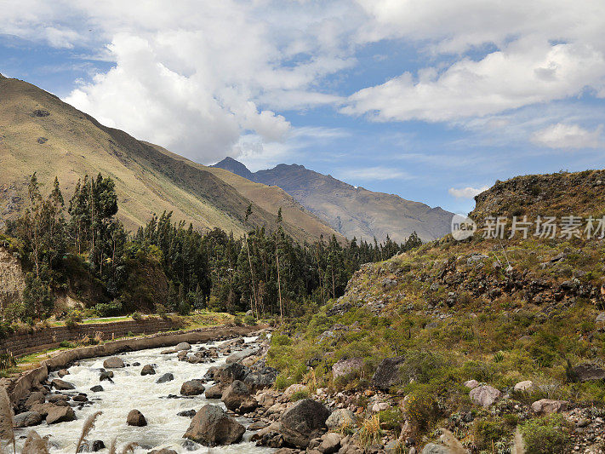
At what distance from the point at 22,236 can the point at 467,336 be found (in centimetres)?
5064

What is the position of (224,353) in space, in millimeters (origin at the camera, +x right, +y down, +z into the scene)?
(-8315, 13472, 42060)

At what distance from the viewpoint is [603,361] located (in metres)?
15.6

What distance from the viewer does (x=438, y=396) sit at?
15124 millimetres

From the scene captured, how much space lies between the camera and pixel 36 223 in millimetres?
47539

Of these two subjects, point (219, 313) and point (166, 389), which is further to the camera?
point (219, 313)

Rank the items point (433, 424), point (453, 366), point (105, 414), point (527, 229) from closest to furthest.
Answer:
point (433, 424)
point (453, 366)
point (105, 414)
point (527, 229)

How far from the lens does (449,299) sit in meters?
27.5

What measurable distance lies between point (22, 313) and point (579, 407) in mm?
40460

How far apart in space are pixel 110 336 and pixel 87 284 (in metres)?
14.6

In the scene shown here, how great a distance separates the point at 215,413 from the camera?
17.8 meters

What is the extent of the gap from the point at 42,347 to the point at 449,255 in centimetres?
3489

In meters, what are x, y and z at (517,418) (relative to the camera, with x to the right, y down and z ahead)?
(6.85, 6.10, 12.68)

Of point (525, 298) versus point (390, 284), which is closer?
point (525, 298)

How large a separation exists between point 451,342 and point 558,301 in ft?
19.8

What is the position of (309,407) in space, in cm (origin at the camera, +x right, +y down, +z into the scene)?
(30, 793, 1744)

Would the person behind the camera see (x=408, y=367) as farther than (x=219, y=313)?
No

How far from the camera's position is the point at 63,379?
27.5 meters

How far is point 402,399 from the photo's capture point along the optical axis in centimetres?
1673

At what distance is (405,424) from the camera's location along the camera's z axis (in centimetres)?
1497

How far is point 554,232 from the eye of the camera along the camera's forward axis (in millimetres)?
30396

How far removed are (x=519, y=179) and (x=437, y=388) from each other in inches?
1181

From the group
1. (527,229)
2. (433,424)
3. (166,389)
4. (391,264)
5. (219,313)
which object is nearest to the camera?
(433,424)
